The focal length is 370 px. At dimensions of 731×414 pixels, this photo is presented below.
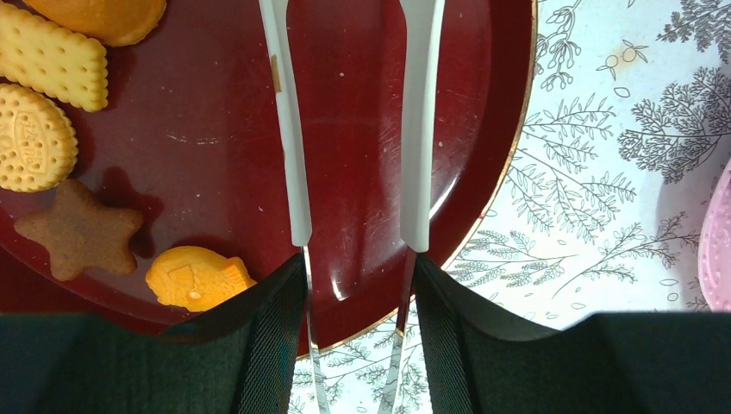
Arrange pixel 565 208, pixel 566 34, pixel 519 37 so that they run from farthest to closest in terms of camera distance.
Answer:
pixel 565 208 > pixel 566 34 > pixel 519 37

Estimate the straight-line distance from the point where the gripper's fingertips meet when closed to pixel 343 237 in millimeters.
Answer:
51

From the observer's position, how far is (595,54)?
0.592 feet

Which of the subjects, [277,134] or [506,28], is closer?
[506,28]

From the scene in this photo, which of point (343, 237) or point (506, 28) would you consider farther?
point (343, 237)

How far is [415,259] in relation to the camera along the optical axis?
0.452 feet

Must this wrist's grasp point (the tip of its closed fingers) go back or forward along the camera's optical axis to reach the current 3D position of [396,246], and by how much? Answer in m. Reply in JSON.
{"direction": "forward", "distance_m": 0.053}

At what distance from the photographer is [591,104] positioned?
18.8 centimetres

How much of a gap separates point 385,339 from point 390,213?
0.08 meters

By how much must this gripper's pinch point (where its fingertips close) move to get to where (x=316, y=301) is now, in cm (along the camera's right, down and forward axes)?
(-2.6, 3.2, 6.0)

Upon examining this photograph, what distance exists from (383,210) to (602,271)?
13.6 cm

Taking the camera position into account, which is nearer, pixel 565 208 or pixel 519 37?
pixel 519 37

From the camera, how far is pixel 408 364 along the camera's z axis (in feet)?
0.75

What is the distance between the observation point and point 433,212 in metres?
0.20

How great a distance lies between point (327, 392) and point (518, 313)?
128 mm

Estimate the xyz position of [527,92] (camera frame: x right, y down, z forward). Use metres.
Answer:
(0.069, -0.051, 0.158)

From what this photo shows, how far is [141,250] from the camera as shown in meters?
0.20

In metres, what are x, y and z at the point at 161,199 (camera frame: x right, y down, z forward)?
(-0.106, -0.006, 0.190)

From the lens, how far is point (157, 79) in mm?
174

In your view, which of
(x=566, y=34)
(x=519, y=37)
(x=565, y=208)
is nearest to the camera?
(x=519, y=37)

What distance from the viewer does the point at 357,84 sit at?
6.98 inches

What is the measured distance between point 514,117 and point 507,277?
0.314 ft

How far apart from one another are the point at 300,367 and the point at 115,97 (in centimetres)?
17.6

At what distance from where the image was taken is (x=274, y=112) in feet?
0.59

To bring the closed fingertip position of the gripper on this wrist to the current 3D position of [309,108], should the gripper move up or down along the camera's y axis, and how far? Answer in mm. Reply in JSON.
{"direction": "up", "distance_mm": 68}

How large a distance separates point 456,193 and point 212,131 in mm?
126

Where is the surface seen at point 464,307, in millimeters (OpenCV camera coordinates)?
(23, 23, 89)
